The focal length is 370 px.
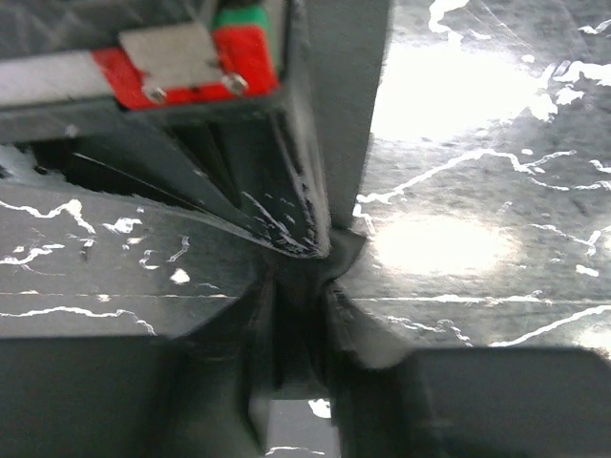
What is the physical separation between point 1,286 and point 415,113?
182 millimetres

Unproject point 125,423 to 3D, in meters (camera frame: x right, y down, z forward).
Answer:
(-0.016, 0.017, 0.032)

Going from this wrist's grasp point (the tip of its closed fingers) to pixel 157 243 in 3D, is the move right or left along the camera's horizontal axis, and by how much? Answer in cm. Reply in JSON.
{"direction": "left", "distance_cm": 5.8}

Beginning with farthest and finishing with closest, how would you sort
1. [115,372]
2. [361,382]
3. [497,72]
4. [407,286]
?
[407,286]
[497,72]
[361,382]
[115,372]

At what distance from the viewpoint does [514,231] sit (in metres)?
0.145

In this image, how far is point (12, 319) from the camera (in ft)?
0.528

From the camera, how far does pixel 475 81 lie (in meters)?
0.129

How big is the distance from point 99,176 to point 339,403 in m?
0.083

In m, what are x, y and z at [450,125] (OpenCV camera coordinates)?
(0.052, -0.039, 0.133)

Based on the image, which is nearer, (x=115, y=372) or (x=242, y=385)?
(x=115, y=372)

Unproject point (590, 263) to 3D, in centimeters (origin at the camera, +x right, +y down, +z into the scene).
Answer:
(11.5, 1.3, 14.9)

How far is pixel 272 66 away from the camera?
4.4 centimetres

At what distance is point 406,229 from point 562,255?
65 millimetres

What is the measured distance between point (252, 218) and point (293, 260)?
0.153 feet

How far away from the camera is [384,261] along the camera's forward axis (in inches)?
5.90

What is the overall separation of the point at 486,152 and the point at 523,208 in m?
0.028

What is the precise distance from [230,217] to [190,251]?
0.182 feet

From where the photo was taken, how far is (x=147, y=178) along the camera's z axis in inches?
3.49

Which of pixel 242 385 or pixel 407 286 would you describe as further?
pixel 407 286

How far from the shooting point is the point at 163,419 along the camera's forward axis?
0.040 meters

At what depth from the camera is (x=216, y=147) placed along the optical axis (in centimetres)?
7.9

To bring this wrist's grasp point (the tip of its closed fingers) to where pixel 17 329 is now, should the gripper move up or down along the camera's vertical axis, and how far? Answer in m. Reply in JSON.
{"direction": "down", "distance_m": 0.024}

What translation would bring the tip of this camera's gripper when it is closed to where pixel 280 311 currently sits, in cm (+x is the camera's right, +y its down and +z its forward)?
(-0.9, 1.3, 0.5)

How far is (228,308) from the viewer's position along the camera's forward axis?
10.2 centimetres

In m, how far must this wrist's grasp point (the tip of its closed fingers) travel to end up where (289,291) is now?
0.007

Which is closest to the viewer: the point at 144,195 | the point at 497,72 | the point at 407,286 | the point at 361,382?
the point at 361,382

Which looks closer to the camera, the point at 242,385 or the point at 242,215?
the point at 242,385
